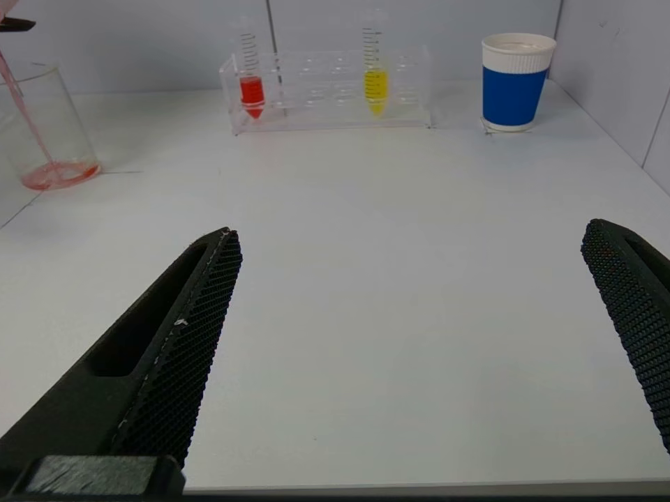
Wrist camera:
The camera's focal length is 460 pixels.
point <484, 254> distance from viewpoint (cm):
33.8
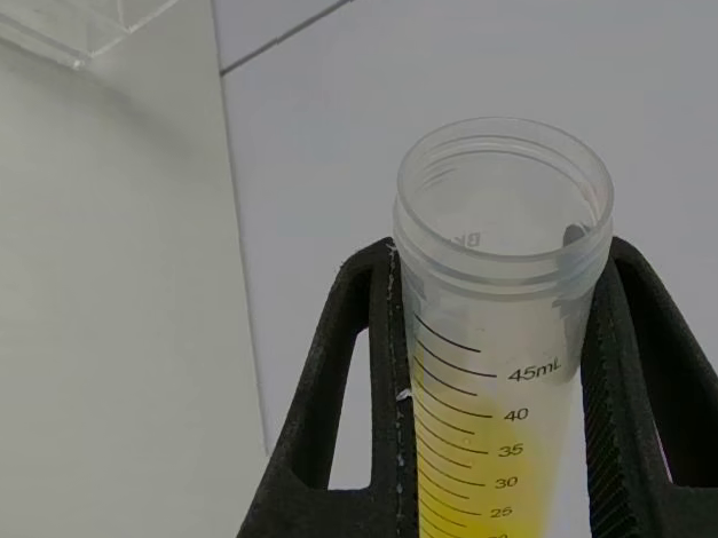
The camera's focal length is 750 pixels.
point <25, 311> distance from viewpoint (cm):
30.0
